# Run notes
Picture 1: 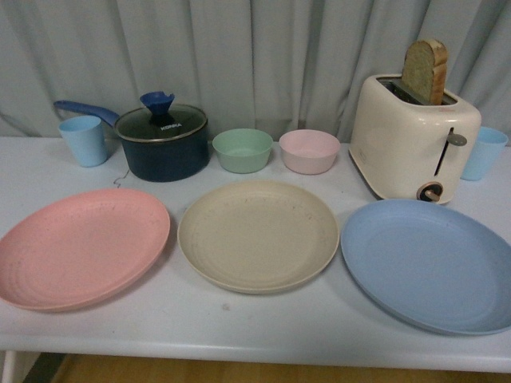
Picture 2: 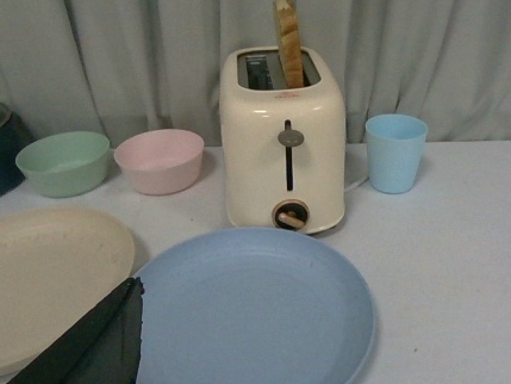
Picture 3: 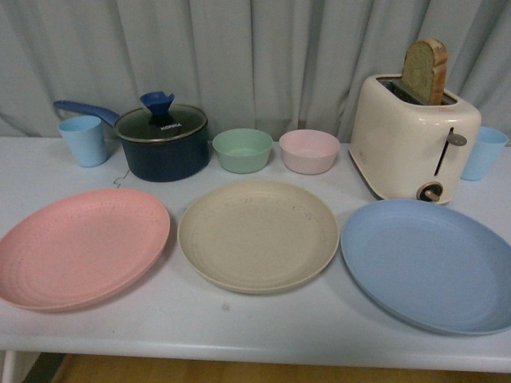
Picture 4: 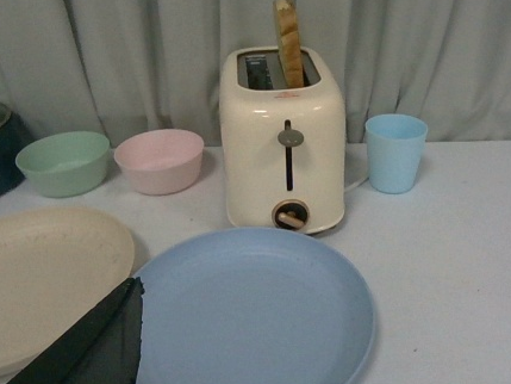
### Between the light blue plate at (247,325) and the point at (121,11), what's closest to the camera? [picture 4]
The light blue plate at (247,325).

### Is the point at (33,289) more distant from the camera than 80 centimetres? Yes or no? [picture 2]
No.

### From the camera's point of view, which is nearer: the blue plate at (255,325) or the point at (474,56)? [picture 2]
The blue plate at (255,325).

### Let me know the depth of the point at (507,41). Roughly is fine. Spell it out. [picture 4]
Sixty centimetres.

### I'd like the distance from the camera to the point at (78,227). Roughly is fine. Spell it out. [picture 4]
Fifty-five centimetres.

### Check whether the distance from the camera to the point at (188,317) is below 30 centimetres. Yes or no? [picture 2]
No.

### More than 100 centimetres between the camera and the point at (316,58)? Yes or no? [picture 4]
No.

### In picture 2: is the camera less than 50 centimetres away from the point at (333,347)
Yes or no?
Yes.

